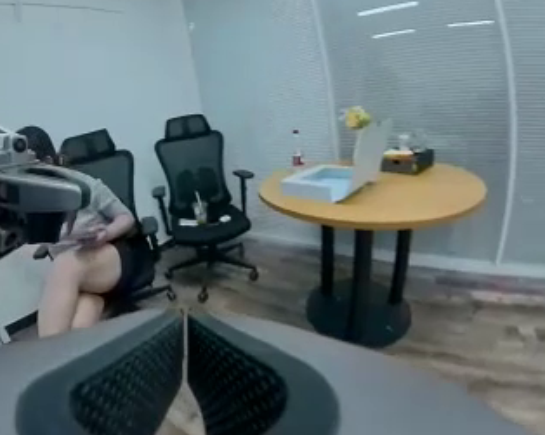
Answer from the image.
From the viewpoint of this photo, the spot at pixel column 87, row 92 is 141.7 centimeters away.
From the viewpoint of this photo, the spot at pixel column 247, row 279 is 184.0 centimeters away.
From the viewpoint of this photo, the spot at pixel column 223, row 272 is 193.0 centimeters away.
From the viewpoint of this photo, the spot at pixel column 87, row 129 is 146.9 centimeters away.
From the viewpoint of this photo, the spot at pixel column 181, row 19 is 181.4 centimeters away.
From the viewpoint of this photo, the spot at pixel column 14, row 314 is 117.6 centimeters away.
